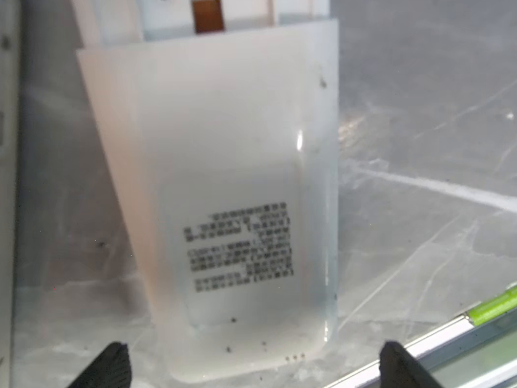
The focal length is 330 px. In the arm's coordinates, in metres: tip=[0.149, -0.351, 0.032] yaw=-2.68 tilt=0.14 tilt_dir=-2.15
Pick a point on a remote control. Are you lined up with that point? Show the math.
Remote control: pixel (229, 191)
Going straight down, the gripper lands at: (252, 360)
Error right in the picture ≈ -0.005 m
Error up in the picture ≈ 0.051 m
Picture right, in the arm's axes = (cos(yaw), sin(yaw)) = (cos(-2.68), sin(-2.68)) = (-0.895, -0.445)
Picture up, in the arm's axes = (-sin(yaw), cos(yaw)) = (0.445, -0.895)
Move = error right × picture right + error up × picture up = -0.005 × (-0.895, -0.445) + 0.051 × (0.445, -0.895) = (0.027, -0.043) m
Target = tip + move = (0.149, -0.351) + (0.027, -0.043) = (0.176, -0.394) m
Distance to move = √(0.027² + (-0.043)²) = 0.051 m
Lined up (within 0.02 m)? 0.051 ≥ 0.02, so no
